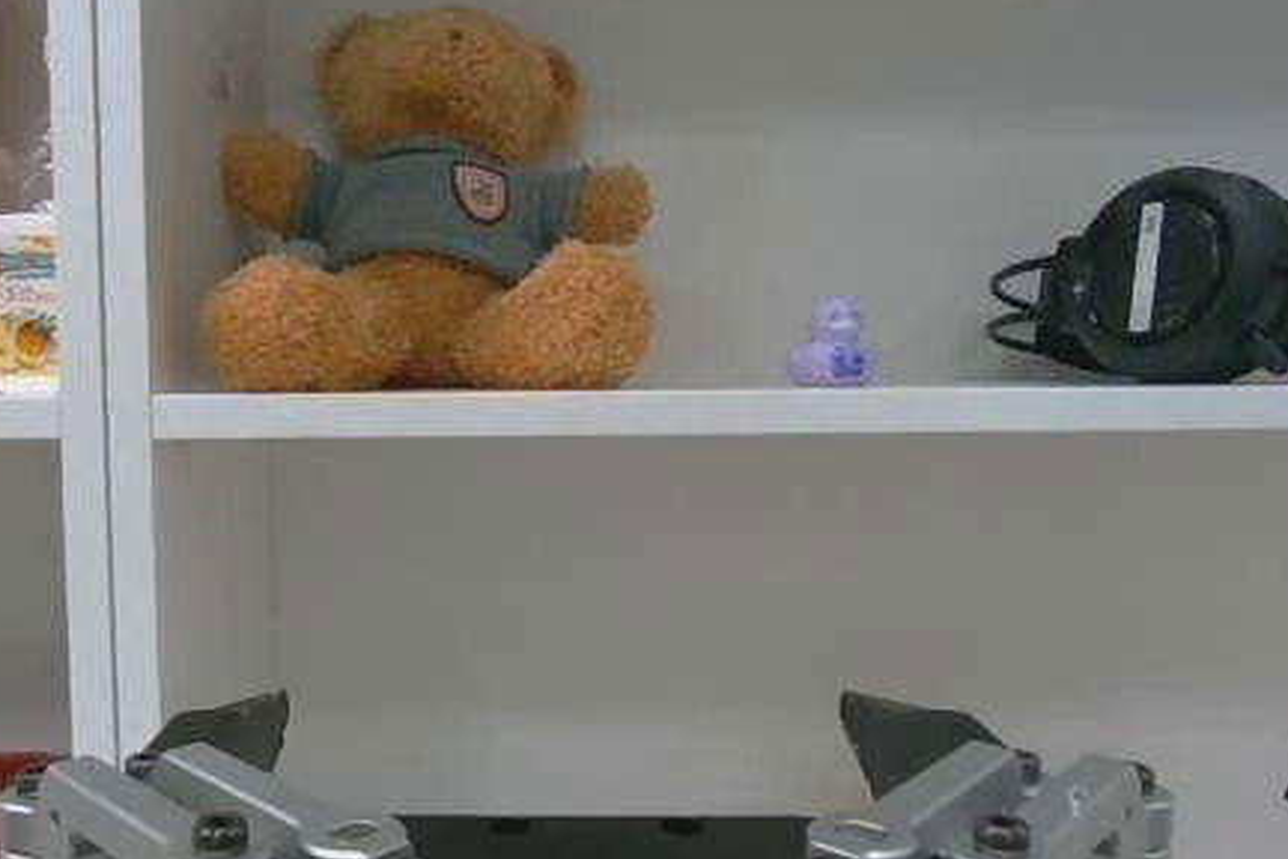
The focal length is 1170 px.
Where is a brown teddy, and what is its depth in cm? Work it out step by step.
Position in the image: (469, 272)
Endpoints: (229, 201), (649, 196)
Apparent size = sqrt((649 - 229)^2 + (201 - 196)^2) = 420 px
True size: about 22.1 cm
Distance from the camera = focal length * true size / apparent size = 1170 * 22.1 / 420 = 61.6 cm
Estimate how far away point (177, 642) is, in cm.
52.1
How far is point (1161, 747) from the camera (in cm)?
73.5
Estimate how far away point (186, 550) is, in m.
0.54
